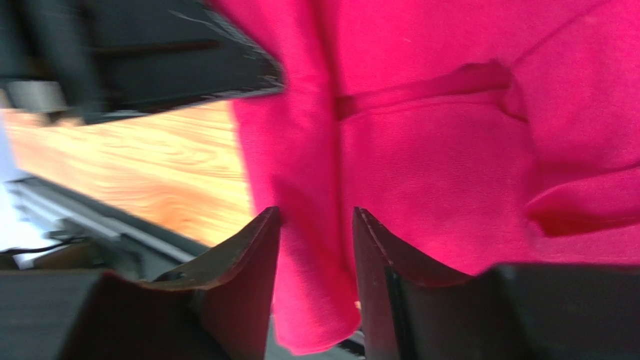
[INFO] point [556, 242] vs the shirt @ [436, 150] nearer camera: Point [556, 242].
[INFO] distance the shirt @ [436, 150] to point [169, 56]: 120 millimeters.
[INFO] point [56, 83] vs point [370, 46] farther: Point [370, 46].
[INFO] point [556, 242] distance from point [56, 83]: 188 millimeters.
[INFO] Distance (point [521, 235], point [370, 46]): 103 millimeters.
